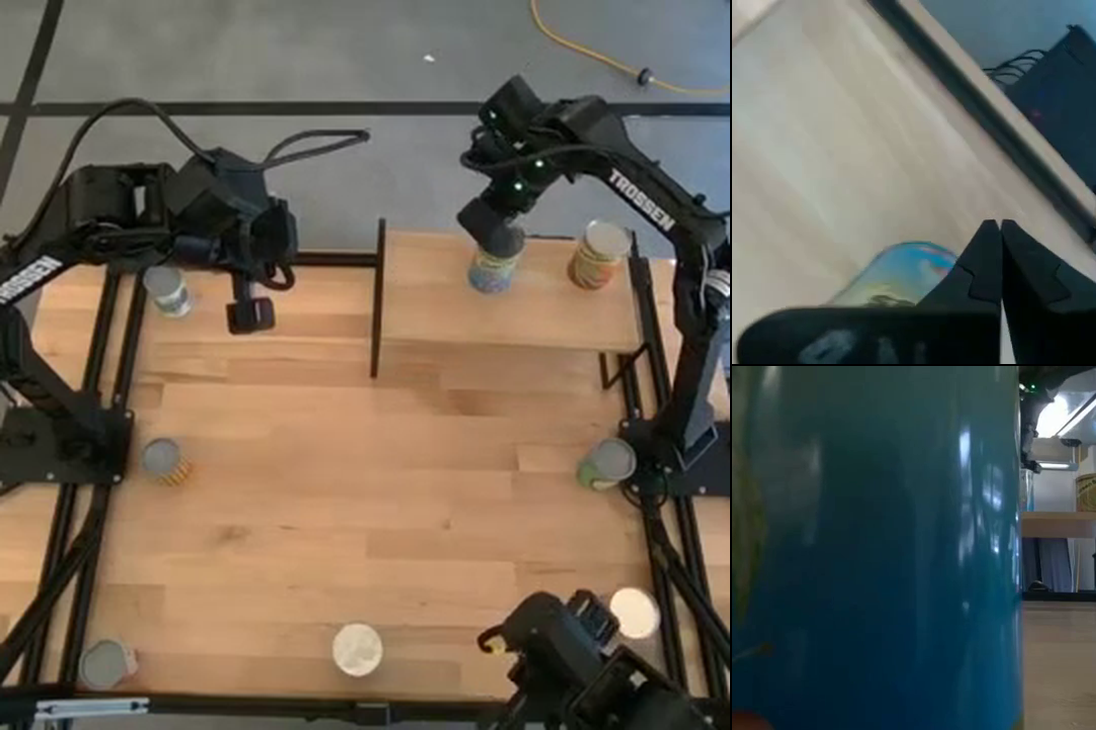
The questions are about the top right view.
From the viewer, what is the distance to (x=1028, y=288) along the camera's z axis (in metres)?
0.063

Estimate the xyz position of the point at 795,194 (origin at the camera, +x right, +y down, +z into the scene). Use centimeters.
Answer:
(-6.5, 0.7, 19.3)

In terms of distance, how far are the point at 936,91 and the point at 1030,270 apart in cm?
13.5

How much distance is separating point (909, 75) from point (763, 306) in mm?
154

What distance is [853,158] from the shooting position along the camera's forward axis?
0.186 meters

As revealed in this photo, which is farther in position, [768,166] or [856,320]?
[768,166]

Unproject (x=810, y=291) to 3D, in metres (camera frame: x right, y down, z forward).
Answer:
(-0.057, 0.062, 0.194)

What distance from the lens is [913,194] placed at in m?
0.180

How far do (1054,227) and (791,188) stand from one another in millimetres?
149

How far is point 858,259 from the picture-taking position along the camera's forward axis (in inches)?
7.40

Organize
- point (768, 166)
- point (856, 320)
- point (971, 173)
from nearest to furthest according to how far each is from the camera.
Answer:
point (856, 320)
point (971, 173)
point (768, 166)

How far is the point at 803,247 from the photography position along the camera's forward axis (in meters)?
0.194

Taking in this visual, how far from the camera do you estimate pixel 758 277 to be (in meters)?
0.199

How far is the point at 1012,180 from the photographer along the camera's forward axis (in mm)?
176

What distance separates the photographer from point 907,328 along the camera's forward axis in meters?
0.034

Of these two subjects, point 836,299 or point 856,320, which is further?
point 836,299

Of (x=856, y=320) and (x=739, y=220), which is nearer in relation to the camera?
(x=856, y=320)

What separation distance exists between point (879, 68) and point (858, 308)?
16.3 cm

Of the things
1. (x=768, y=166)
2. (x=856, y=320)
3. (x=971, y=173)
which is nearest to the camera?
(x=856, y=320)

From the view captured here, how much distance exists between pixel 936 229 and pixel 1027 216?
0.050 m

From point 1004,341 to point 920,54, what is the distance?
0.549 ft

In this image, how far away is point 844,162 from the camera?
0.613 feet

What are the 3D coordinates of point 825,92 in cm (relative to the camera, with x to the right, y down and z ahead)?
(-4.8, -4.9, 18.7)
